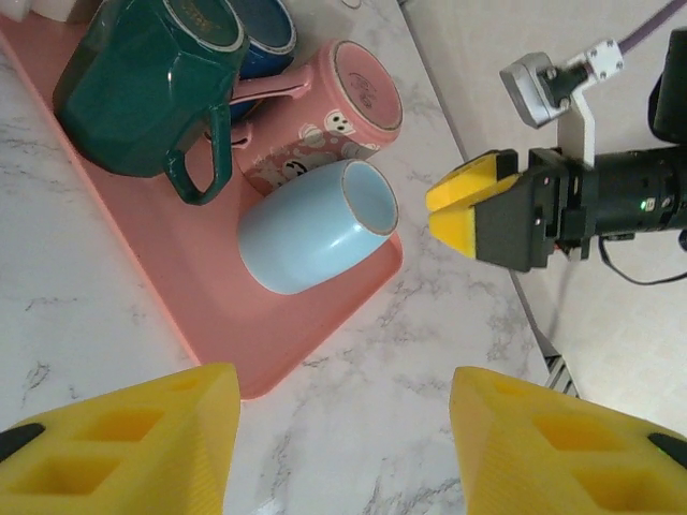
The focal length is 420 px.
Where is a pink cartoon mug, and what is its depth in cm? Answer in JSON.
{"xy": [337, 109], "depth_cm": 27.4}
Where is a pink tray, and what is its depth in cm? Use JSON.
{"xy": [228, 319], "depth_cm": 29.6}
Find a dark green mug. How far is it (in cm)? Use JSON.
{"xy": [148, 77], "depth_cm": 21.3}
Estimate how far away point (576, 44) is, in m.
0.637
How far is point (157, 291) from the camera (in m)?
0.258
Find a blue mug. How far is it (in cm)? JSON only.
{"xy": [333, 215], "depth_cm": 27.2}
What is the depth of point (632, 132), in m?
0.613
